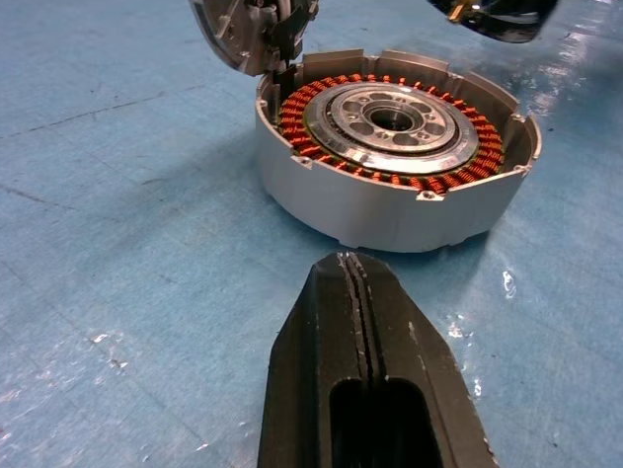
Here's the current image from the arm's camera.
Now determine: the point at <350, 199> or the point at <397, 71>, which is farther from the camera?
The point at <397, 71>.

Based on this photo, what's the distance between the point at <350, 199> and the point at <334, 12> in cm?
25.3cm.

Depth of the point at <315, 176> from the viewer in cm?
10.7cm.

